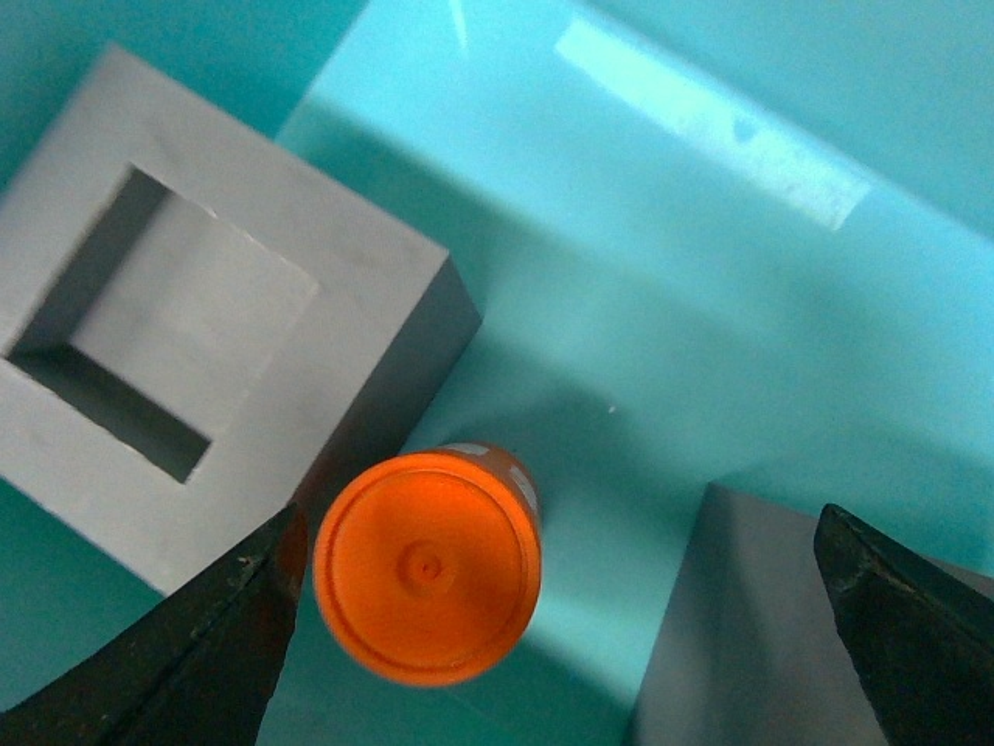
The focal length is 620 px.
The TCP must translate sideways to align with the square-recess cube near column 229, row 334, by 67 millimetres to the left.
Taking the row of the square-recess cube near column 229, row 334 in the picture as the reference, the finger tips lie below it.
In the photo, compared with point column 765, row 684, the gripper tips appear higher.
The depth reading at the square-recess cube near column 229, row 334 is 136 millimetres.
